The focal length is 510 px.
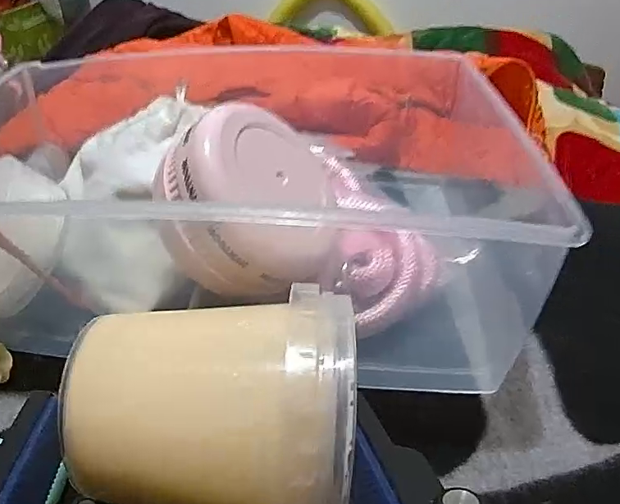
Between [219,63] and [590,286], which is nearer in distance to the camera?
[590,286]

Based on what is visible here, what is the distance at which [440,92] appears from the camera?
0.26 metres

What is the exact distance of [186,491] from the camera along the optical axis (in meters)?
0.10

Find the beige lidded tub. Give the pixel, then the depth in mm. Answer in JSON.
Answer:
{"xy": [201, 402], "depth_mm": 102}

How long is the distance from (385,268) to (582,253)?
159 millimetres

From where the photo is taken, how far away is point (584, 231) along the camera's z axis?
4.98 inches

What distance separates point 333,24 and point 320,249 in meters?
1.67

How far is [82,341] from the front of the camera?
0.379ft

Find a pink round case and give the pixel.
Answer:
(243, 198)

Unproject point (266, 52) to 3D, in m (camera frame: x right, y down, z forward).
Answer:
(-0.018, -0.102, 0.247)

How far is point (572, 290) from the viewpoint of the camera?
0.699 feet

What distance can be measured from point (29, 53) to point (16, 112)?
5.039 feet

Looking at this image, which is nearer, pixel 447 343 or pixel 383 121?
pixel 447 343

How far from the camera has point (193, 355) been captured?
109 mm

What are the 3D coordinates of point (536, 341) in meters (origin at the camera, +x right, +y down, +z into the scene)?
(0.094, 0.034, 0.190)

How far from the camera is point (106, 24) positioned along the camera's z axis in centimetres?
83.3

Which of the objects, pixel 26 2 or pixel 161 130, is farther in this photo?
pixel 26 2

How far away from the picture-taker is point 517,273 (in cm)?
13.4

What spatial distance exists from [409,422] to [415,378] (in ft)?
0.05
